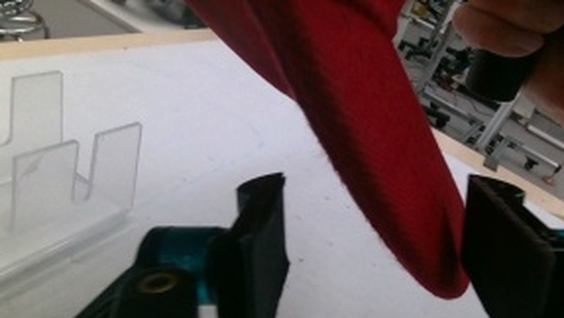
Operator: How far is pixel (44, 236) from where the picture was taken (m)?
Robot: The camera is 0.23 meters from pixel (44, 236).
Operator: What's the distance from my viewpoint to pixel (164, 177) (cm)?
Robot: Pixel (164, 177) sits about 34 centimeters away.
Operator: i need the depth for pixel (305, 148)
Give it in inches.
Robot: I'd say 18 inches.
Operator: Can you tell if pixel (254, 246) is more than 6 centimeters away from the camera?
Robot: Yes.
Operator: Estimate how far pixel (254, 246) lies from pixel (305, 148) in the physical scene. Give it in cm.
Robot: Around 39 centimeters.
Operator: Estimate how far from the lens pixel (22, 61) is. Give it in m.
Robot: Around 0.44 meters.
